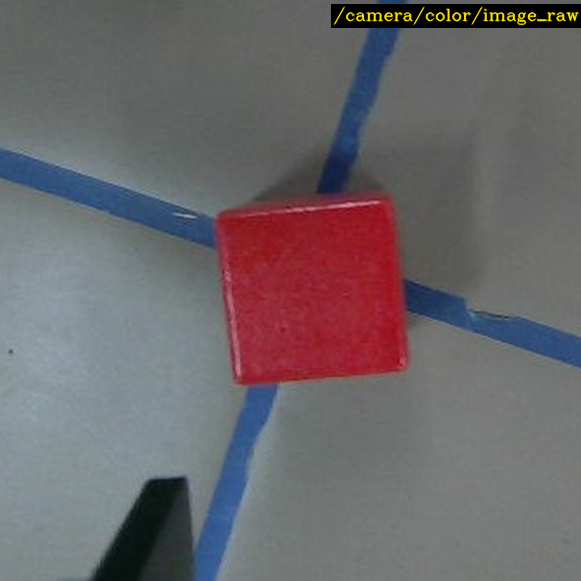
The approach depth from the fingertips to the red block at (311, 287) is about 6.8 cm.
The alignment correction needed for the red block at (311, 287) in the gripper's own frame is 2.9 cm left and 2.8 cm up.
